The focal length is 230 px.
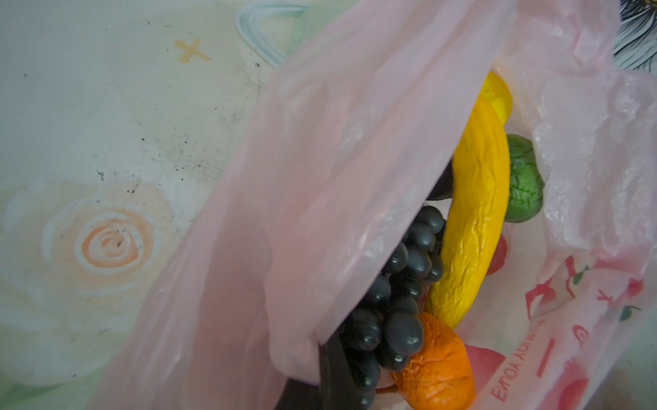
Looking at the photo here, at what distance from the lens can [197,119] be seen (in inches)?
6.40

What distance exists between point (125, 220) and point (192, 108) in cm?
8.1

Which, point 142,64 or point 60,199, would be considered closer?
point 60,199

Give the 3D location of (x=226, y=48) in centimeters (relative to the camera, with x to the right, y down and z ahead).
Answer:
(-7.5, -11.0, 18.3)

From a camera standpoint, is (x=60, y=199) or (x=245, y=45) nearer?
(x=60, y=199)

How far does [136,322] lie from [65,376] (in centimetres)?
3.3

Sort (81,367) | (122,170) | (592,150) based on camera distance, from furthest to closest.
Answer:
(592,150) → (122,170) → (81,367)

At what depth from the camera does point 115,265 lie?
5.07 inches

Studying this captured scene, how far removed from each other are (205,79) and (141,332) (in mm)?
158

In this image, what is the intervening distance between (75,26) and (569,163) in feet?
1.156

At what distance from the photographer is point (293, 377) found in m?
0.066

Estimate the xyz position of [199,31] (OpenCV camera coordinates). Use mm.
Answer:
(-94, -120, 179)

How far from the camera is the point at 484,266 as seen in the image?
5.67 inches

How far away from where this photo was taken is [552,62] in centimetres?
14.9

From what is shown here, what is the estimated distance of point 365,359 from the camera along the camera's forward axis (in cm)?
11.1

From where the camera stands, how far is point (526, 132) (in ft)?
0.577

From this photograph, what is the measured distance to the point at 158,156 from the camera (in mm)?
149
